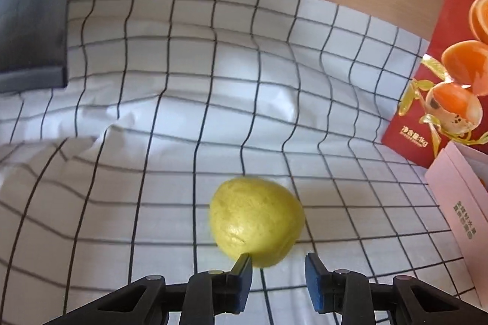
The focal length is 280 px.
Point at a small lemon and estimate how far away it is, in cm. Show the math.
Location: (256, 220)
Edges: (209, 206), (300, 235)
Apparent size = sqrt((300 - 209)^2 + (235 - 206)^2) = 96 px
Real size ≈ 5.7 cm
Depth = focal length * real size / apparent size = 280 * 5.7 / 96 = 16.6 cm
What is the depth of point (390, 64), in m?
0.339
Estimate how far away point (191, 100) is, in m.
0.249
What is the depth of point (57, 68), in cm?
14.0
